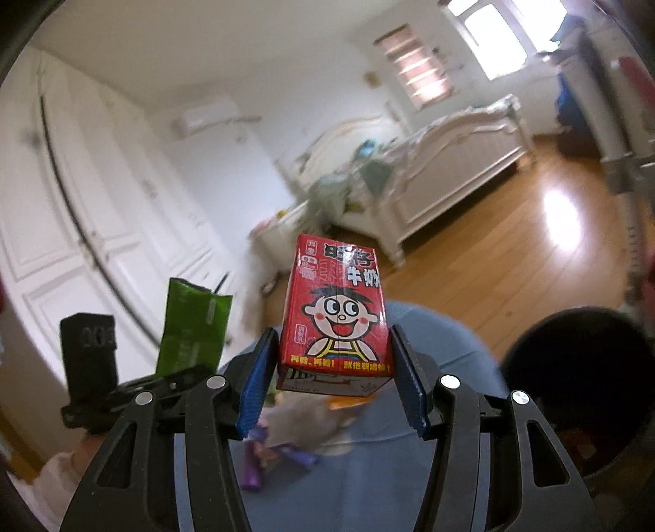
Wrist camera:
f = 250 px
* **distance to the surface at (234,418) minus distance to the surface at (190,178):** -230 centimetres
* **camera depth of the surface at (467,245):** 142 centimetres
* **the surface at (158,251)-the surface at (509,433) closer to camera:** the surface at (509,433)
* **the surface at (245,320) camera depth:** 182 centimetres
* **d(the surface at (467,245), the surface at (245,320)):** 164 centimetres
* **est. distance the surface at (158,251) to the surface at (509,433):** 148 centimetres
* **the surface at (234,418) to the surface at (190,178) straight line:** 296 centimetres
